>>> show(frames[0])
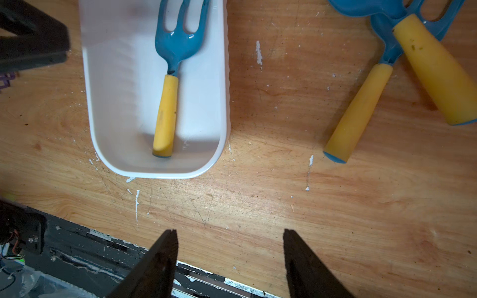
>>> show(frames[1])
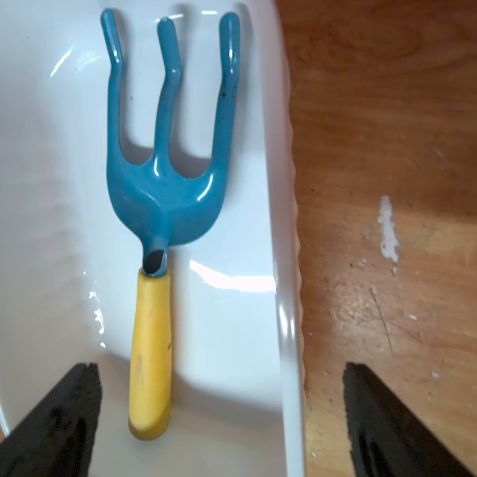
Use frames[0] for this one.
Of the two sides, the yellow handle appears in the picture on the right.
